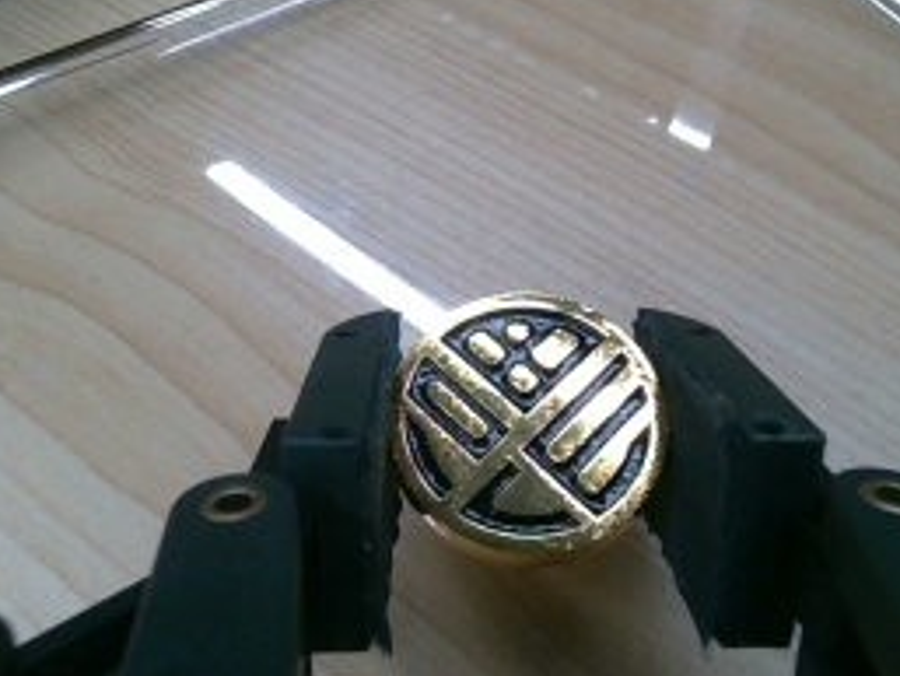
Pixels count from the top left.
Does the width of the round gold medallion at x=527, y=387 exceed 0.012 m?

yes

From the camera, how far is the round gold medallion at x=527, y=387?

0.083 m

